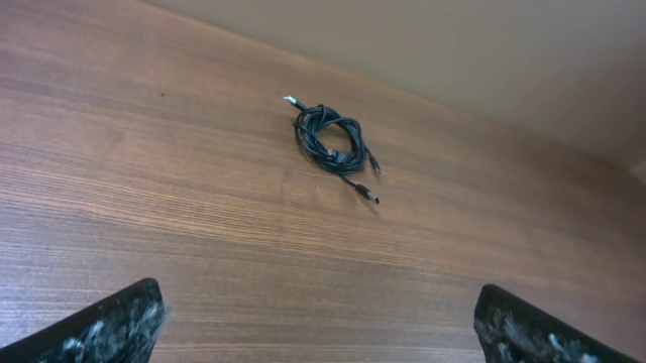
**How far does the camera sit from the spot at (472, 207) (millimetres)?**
About 462 millimetres.

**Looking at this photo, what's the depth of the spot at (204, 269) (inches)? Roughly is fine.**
About 10 inches.

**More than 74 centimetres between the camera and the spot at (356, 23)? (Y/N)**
N.

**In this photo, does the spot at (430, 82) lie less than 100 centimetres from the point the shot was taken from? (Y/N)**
Y.

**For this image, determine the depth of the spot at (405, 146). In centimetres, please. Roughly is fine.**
About 50 centimetres.

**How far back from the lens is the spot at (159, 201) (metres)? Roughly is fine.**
About 0.28 metres.

